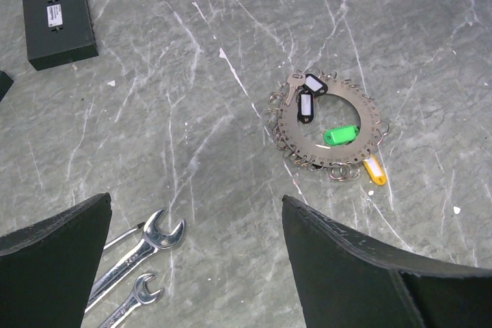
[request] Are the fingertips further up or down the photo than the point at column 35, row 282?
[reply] up
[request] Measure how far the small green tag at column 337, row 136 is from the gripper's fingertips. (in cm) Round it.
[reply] 32 centimeters
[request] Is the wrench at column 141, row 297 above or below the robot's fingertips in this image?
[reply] below
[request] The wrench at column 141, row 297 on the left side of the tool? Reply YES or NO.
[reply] YES
